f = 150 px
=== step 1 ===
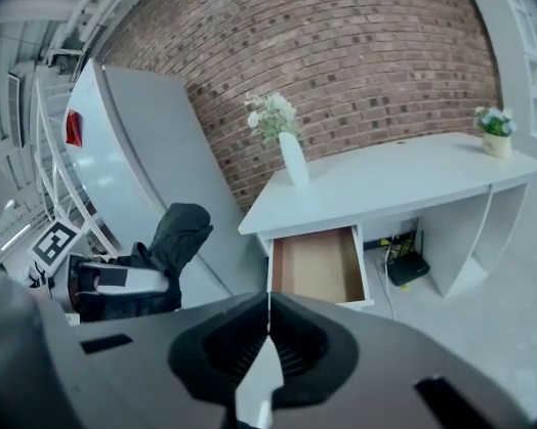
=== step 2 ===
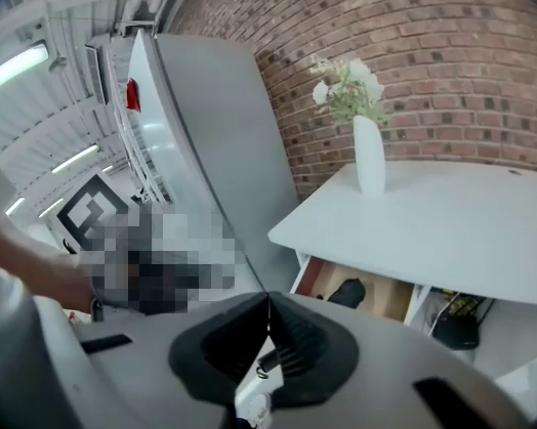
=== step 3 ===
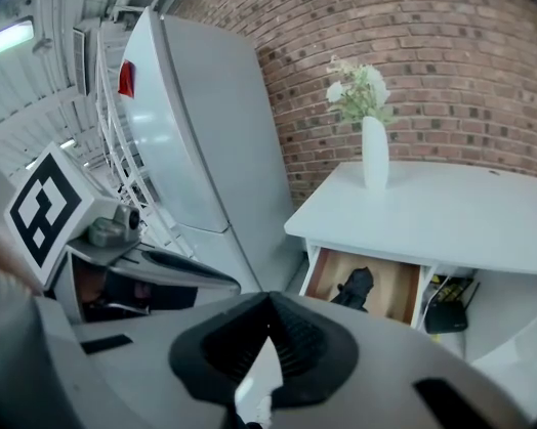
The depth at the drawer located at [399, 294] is 33 cm.
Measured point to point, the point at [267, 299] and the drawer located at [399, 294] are 47 cm apart.
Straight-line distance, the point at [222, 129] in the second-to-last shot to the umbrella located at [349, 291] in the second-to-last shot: 68 cm.
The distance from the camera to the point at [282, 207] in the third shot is 89 cm.
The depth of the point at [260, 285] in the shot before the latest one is 78 cm.
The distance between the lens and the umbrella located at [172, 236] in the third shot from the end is 20 cm.
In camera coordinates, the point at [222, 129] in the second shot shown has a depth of 55 cm.
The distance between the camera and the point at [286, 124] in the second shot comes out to 80 cm.
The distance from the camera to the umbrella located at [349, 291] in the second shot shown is 34 cm.
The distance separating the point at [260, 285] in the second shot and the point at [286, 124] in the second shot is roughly 90 cm.
